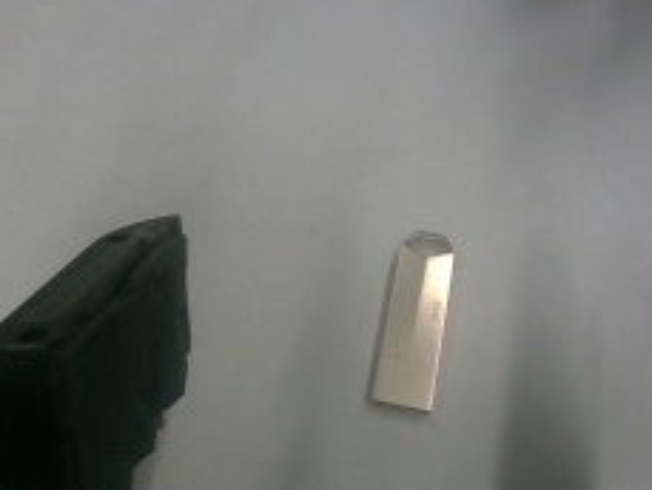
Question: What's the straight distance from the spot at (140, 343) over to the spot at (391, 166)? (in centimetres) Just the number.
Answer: 8.4

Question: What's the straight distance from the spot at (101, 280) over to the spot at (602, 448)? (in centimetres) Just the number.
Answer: 9.8

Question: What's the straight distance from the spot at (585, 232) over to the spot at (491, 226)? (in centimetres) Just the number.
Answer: 2.1

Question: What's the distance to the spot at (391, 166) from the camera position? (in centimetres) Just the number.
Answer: 14.9

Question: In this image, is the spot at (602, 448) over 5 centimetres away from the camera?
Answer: Yes

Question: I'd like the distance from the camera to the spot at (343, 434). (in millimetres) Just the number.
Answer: 124

